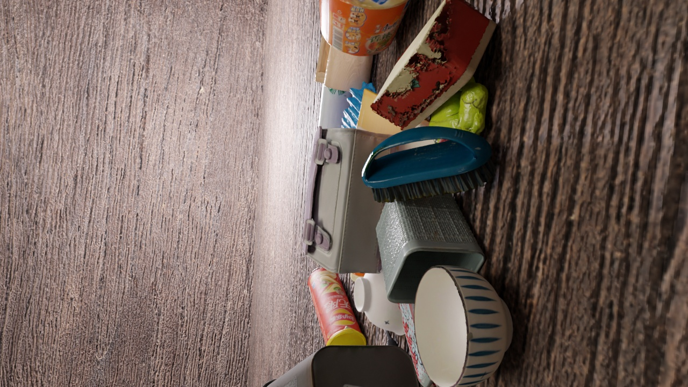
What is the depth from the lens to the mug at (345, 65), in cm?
90.3
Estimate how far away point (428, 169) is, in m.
0.491
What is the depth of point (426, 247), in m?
0.521
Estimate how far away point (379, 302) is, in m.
0.691
